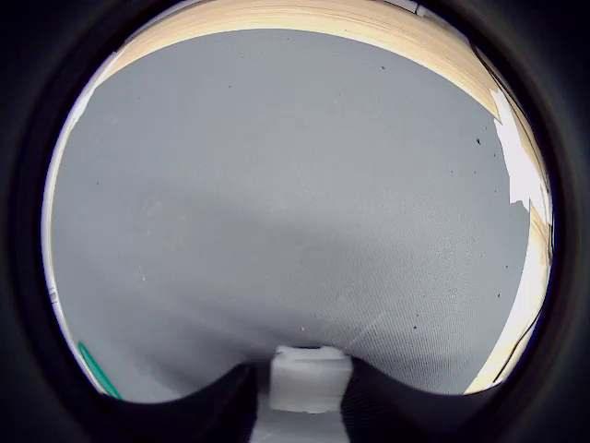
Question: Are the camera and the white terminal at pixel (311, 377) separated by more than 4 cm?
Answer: yep

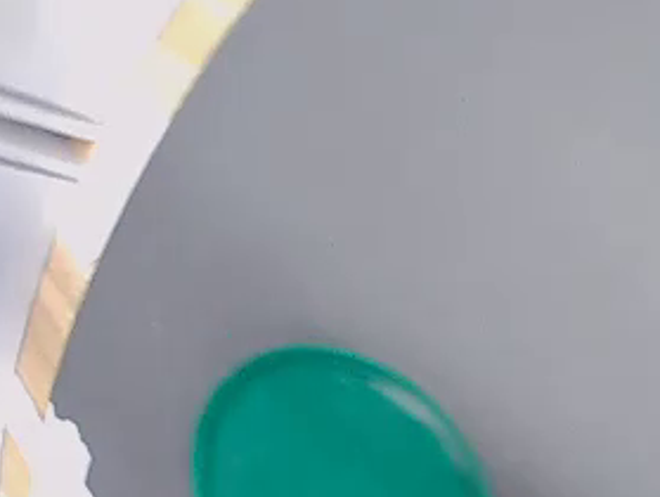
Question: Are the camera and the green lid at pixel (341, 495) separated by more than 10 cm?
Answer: yep

